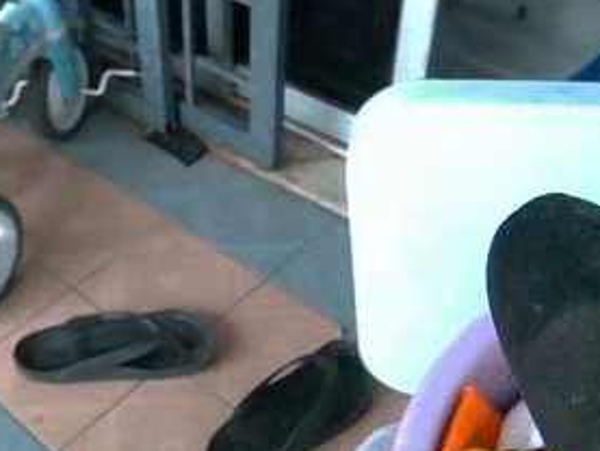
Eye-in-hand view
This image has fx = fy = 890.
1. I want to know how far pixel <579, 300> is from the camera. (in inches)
3.5 inches
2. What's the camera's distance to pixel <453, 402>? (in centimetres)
34.1 centimetres
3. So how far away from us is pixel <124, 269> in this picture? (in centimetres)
115.6 centimetres
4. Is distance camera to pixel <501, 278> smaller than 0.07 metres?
No
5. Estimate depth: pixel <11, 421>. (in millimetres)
992 millimetres
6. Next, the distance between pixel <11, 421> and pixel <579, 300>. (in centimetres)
99.9 centimetres
